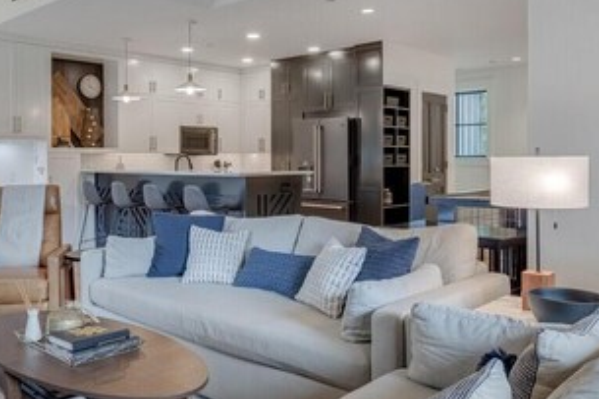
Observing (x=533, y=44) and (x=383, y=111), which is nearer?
(x=533, y=44)

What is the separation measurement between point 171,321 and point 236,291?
0.41m

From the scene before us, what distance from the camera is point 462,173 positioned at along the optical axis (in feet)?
36.2

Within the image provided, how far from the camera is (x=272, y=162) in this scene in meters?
8.83

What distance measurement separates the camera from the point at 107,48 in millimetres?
7683

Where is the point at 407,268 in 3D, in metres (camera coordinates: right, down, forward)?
(0.51, 0.33, 3.10)

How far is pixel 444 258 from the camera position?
10.7 ft

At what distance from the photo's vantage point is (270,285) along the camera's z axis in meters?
3.51

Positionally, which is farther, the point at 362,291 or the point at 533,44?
the point at 533,44

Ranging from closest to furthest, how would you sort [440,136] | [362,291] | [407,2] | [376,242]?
[362,291] < [376,242] < [407,2] < [440,136]

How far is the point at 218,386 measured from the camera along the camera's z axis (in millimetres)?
3056

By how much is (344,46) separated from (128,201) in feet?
10.5

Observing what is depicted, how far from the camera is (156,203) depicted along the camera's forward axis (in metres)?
6.51

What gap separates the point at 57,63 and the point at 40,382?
6478mm

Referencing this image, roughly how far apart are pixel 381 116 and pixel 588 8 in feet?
12.5

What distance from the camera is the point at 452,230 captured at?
11.0 ft

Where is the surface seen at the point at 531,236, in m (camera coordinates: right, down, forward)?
(1.44, 0.23, 4.11)

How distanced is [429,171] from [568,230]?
187 inches

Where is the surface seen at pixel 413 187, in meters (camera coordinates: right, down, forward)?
(1.40, -0.15, 8.01)

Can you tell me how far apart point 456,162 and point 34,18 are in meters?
7.41

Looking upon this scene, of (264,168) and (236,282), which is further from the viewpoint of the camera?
(264,168)

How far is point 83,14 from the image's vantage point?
593cm

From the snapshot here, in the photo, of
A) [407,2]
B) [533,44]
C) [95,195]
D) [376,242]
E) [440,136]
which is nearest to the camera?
[376,242]
